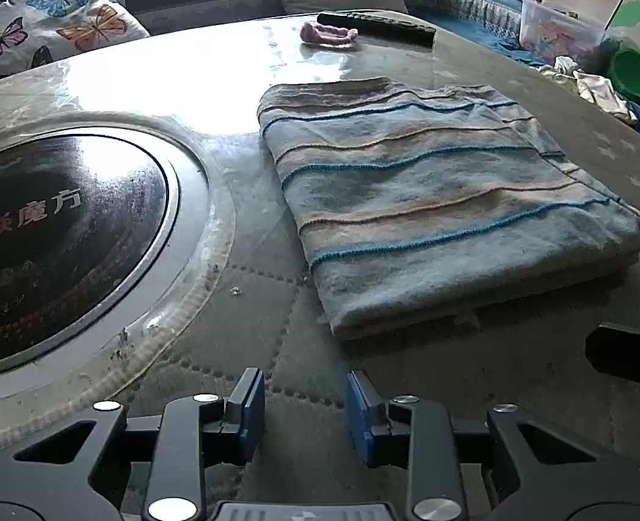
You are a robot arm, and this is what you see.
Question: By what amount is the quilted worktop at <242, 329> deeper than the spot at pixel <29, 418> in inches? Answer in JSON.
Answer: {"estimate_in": 1.8}

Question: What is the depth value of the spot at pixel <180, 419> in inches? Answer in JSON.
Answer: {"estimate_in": 3.5}

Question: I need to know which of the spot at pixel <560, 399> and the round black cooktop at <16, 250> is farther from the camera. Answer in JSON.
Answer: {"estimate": "round black cooktop at <16, 250>"}

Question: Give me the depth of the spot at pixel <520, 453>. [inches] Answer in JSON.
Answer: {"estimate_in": 2.9}

